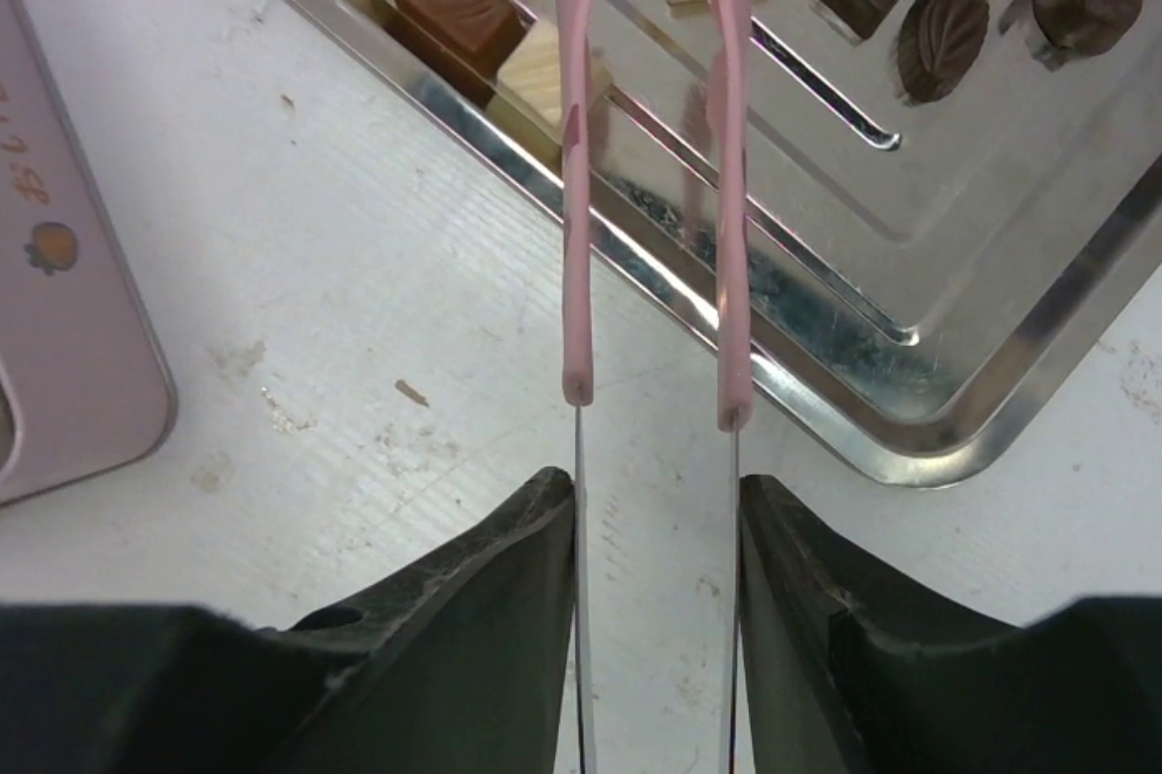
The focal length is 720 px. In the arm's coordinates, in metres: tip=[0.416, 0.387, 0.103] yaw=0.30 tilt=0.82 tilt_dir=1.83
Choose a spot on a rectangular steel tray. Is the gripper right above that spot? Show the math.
Rectangular steel tray: at (969, 219)
Spot straight below the gripper: (647, 438)
Error right in the image ≈ 0.107 m
Error up in the image ≈ 0.073 m
Image right, in the arm's axes = (cos(yaw), sin(yaw)) = (cos(0.30), sin(0.30)) = (0.955, 0.296)
Image up, in the arm's axes = (-sin(yaw), cos(yaw)) = (-0.296, 0.955)
Move = error right × image right + error up × image up = 0.107 × (0.955, 0.296) + 0.073 × (-0.296, 0.955) = (0.081, 0.101) m
Goal = tip + move = (0.416, 0.387) + (0.081, 0.101) = (0.497, 0.488) m
Length of the move = √(0.081² + 0.101²) = 0.129 m
Lined up (within 0.02 m)? 0.129 ≥ 0.02, so no
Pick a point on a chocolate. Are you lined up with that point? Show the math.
Chocolate: at (954, 40)
Spot straight below the gripper: (647, 438)
Error right in the image ≈ 0.093 m
Error up in the image ≈ 0.123 m
Image right, in the arm's axes = (cos(yaw), sin(yaw)) = (cos(0.30), sin(0.30)) = (0.955, 0.296)
Image up, in the arm's axes = (-sin(yaw), cos(yaw)) = (-0.296, 0.955)
Move = error right × image right + error up × image up = 0.093 × (0.955, 0.296) + 0.123 × (-0.296, 0.955) = (0.052, 0.145) m
Goal = tip + move = (0.416, 0.387) + (0.052, 0.145) = (0.468, 0.532) m
Length of the move = √(0.052² + 0.145²) = 0.154 m
Lined up (within 0.02 m)? 0.154 ≥ 0.02, so no
